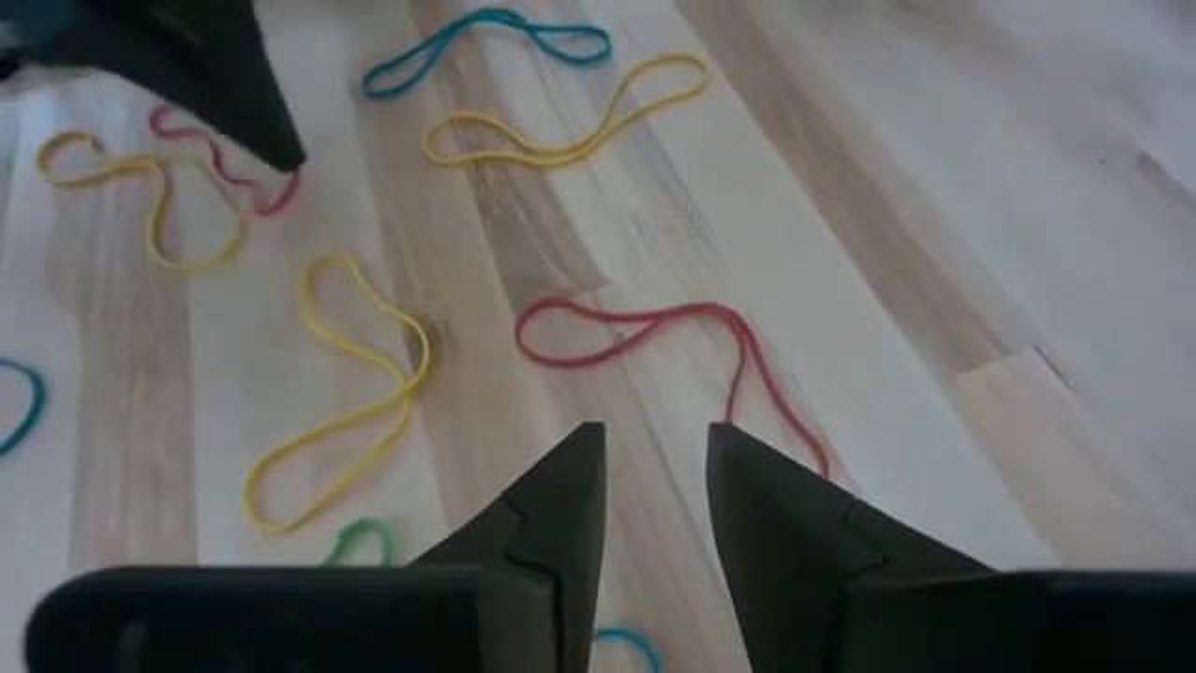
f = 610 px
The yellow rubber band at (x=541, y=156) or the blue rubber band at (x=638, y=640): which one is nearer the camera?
The blue rubber band
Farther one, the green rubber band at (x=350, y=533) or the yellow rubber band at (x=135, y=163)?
The yellow rubber band
